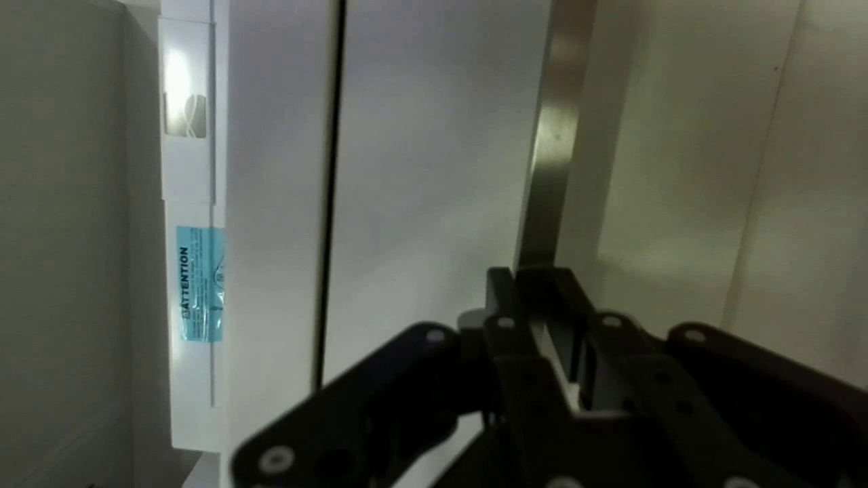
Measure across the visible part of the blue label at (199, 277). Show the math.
Physical size: about 9.1 cm
Edge pixels: (199, 227), (201, 341)
Size in pixels = sqrt((201 - 199)^2 + (341 - 227)^2) = 114 px
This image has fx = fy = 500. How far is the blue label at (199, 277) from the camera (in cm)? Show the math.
Distance from the camera = focal length * physical size / size in pixels = 500 * 9.1 / 114 = 39.9 cm
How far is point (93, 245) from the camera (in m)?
0.783
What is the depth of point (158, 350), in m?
0.908
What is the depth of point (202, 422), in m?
0.413
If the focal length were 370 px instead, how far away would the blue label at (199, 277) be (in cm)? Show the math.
Distance from the camera = focal length * physical size / size in pixels = 370 * 9.1 / 114 = 29.5 cm
